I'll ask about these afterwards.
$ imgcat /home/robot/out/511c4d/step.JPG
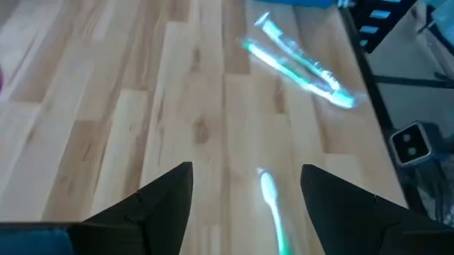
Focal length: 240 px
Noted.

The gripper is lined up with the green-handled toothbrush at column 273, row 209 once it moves 0.04m to the right and 0.11m down.
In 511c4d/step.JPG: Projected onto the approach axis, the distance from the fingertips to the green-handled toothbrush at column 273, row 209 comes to 0.12m.
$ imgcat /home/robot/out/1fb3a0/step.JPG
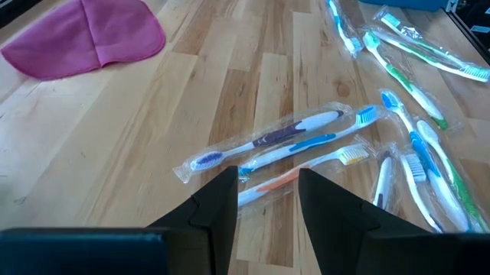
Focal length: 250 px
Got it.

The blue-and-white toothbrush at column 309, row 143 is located 0.16m from the end effector's fingertips.
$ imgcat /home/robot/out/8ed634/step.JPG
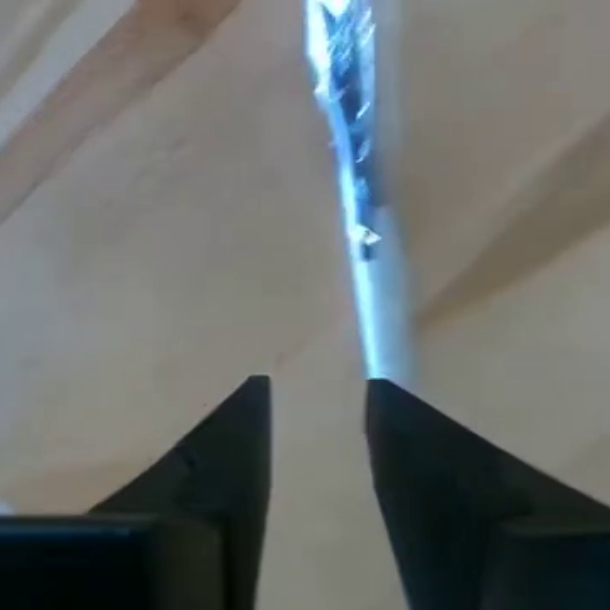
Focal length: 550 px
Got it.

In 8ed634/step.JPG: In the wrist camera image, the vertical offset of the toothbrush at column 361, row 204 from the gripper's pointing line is 0.03m up.
